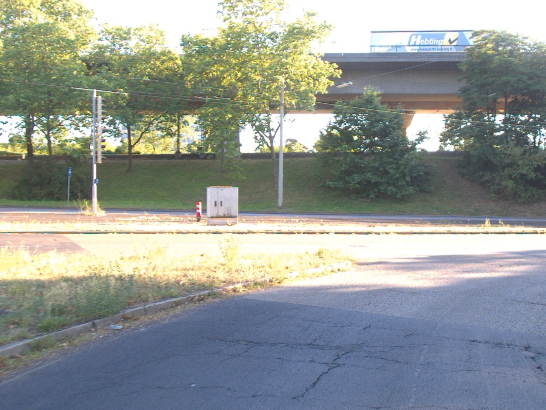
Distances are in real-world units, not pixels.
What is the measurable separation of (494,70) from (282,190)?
21.2m

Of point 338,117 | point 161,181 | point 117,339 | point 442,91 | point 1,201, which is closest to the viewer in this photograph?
point 117,339

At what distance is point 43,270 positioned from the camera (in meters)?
10.3

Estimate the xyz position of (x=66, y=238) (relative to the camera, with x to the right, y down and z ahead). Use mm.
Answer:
(-5980, 938, 17881)

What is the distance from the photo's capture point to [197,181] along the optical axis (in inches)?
2213

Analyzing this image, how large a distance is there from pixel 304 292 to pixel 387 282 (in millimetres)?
2327

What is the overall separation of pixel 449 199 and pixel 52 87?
3320 centimetres

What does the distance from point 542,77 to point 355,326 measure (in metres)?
52.1

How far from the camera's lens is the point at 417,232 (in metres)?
24.9

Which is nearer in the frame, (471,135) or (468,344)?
(468,344)

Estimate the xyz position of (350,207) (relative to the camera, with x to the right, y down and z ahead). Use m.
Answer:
(6.41, 0.21, 50.20)

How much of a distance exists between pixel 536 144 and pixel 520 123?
5942mm

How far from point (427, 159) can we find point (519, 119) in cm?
965

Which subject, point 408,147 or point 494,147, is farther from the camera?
point 408,147

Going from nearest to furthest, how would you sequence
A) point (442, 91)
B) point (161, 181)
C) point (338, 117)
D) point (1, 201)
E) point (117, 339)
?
point (117, 339), point (1, 201), point (338, 117), point (161, 181), point (442, 91)

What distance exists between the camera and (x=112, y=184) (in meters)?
54.3

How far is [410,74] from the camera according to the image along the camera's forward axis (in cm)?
6595

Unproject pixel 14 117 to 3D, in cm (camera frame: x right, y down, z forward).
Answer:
(-1760, -568, 4206)

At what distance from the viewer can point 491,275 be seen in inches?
513

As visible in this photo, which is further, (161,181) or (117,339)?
(161,181)

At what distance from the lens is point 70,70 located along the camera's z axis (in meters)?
43.5

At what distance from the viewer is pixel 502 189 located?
2106 inches

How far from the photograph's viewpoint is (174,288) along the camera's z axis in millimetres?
9046
